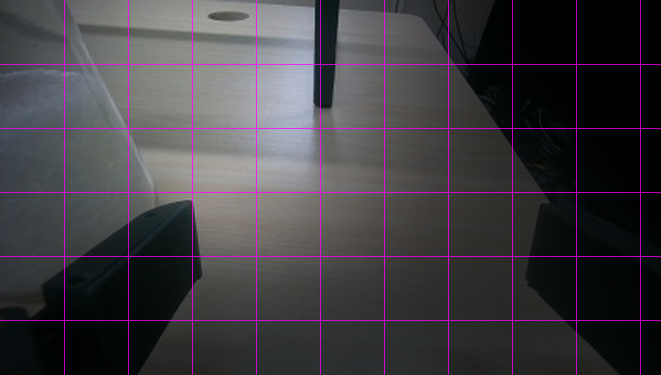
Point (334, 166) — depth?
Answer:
About 15.5 cm
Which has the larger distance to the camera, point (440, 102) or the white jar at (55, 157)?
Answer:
Point (440, 102)
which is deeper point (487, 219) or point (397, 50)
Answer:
Point (397, 50)
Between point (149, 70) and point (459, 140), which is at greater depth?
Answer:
Point (149, 70)
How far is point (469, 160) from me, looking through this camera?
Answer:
About 16.6 cm
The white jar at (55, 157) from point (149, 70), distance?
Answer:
About 17.8 cm
